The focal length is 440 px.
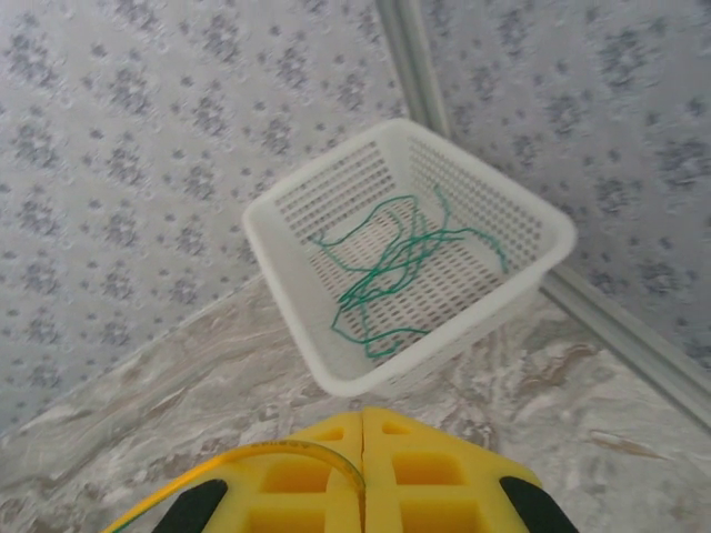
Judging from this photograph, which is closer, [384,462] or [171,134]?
[384,462]

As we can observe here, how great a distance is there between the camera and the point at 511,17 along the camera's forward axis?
0.38 meters

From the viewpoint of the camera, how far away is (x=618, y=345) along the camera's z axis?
1.360 feet

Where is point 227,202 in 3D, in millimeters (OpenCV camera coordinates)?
(-176, -87, 587)

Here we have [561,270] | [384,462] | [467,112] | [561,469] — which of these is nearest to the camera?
[384,462]

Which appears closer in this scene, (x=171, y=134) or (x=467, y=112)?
(x=171, y=134)

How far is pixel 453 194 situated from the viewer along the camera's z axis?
0.54 metres

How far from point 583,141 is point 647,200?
0.07 meters

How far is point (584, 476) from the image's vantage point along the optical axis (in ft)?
1.13

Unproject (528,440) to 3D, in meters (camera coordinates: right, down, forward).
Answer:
(0.149, 0.151, 0.376)

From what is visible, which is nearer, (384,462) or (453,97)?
(384,462)

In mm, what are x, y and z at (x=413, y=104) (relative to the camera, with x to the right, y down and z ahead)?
(79, -227, 605)

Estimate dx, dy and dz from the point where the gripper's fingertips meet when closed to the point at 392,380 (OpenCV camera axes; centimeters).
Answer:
(3.2, 6.9, 30.8)

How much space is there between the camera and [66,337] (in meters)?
0.60

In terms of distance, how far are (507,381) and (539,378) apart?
0.03 meters

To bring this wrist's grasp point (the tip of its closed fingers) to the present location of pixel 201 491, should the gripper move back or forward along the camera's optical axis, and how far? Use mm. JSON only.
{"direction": "back", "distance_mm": 32}

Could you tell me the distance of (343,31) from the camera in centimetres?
52.5

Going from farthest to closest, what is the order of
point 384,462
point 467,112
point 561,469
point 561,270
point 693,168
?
point 467,112 → point 561,270 → point 561,469 → point 693,168 → point 384,462

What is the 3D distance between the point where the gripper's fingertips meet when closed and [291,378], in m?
0.43

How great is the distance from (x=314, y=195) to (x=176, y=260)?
21.4 cm

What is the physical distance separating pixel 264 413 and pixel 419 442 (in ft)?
1.48

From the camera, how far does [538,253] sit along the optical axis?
1.388ft

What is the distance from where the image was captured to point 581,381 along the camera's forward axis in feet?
1.28

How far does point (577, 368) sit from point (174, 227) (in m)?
0.50

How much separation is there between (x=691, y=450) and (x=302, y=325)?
331mm

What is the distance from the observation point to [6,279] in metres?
0.52

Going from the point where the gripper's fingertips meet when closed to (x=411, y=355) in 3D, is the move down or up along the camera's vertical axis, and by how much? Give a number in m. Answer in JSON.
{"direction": "down", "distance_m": 0.036}
